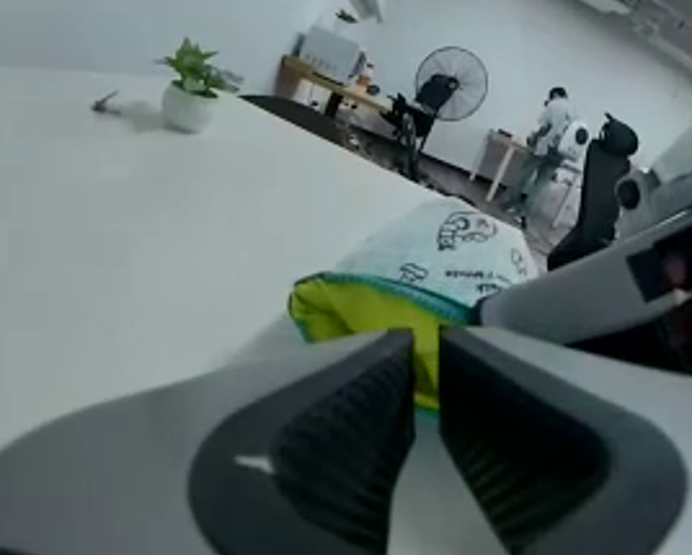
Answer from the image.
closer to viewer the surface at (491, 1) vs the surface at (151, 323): the surface at (151, 323)
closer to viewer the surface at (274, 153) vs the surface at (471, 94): the surface at (274, 153)
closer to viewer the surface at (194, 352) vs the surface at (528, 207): the surface at (194, 352)
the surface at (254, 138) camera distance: 46.6cm
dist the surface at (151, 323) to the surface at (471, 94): 407.3cm
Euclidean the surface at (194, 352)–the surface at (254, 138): 35.6cm
